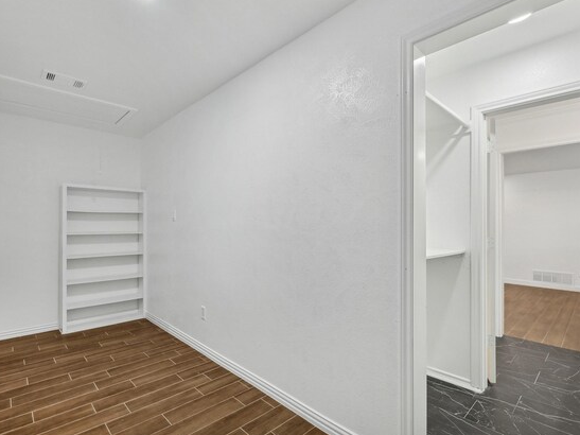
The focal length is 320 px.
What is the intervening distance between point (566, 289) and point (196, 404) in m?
7.00

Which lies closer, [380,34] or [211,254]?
[380,34]

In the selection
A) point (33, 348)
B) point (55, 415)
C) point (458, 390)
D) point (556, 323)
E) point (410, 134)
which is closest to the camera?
point (410, 134)

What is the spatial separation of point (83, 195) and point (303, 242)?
328 centimetres

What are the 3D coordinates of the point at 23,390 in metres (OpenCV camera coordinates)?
(-2.00, 1.30, 2.28)

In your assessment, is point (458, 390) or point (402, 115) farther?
point (458, 390)

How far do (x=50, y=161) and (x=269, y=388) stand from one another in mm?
3592

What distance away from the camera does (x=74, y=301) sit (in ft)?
12.1

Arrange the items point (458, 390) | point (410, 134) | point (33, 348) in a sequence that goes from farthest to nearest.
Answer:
1. point (33, 348)
2. point (458, 390)
3. point (410, 134)

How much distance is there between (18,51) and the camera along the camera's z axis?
85.7 inches

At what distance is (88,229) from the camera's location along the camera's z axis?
12.7 ft

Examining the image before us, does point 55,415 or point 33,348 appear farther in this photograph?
point 33,348

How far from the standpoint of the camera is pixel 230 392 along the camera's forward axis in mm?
2309

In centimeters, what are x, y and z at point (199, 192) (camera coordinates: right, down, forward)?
(-89, -24, 308)

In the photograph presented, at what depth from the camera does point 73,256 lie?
3.55 meters

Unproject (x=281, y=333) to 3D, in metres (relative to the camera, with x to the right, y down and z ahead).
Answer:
(-0.06, 0.81, 2.18)

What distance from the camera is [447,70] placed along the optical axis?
2620mm

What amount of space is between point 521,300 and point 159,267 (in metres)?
5.62

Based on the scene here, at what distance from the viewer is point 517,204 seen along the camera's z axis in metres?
6.72

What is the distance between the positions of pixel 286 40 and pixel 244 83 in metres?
0.55

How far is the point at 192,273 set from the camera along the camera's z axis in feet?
10.4

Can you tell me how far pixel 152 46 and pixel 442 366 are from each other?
129 inches

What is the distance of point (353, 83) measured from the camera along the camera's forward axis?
1.79 meters
